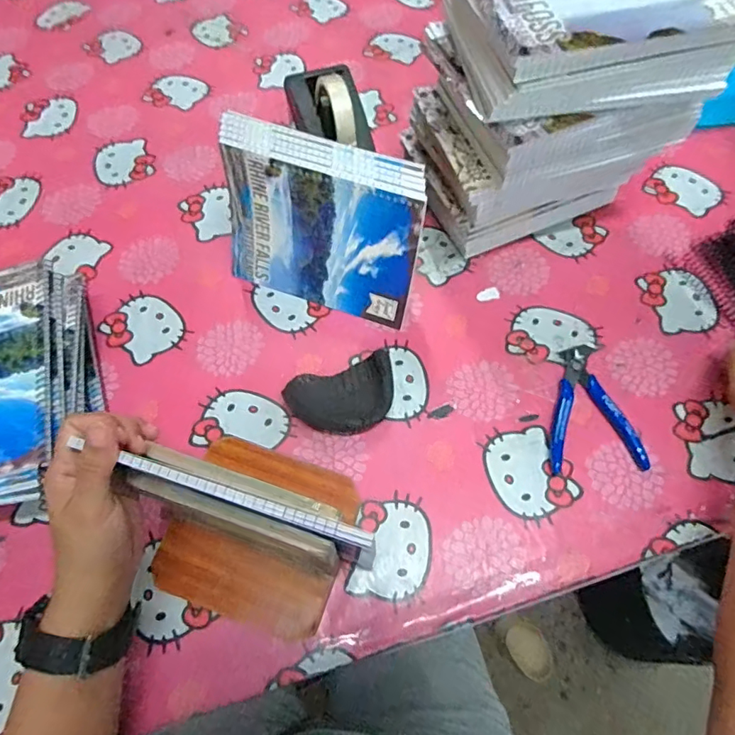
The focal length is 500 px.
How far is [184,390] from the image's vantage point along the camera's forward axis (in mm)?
489

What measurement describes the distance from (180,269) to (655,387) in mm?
510

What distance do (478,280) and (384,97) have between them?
32.3 cm

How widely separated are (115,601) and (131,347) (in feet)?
0.89

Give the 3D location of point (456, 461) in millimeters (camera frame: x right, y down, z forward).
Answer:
(81, 86, 456)

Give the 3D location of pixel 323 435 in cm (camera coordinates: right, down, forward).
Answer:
(-4.1, 6.4, 46.9)

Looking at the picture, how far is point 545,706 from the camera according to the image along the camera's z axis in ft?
3.44

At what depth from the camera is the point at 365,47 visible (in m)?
0.73

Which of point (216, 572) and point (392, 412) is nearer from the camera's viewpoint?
point (216, 572)

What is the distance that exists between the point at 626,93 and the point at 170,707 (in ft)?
1.93

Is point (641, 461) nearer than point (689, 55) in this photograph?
No

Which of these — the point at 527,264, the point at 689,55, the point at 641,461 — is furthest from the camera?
the point at 527,264

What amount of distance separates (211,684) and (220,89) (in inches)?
28.17

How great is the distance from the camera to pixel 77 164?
633mm

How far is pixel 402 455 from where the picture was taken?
459 mm

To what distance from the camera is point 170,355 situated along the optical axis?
0.51 meters

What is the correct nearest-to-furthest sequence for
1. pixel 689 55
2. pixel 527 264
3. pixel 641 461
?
pixel 689 55 < pixel 641 461 < pixel 527 264

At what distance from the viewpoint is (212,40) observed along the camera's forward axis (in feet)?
2.47

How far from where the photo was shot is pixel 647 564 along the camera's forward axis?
1.15 metres

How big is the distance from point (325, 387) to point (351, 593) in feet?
0.60

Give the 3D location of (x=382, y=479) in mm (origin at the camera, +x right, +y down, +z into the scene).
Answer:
(13, 101, 450)

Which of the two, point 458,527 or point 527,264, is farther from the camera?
point 527,264

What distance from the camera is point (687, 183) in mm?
599
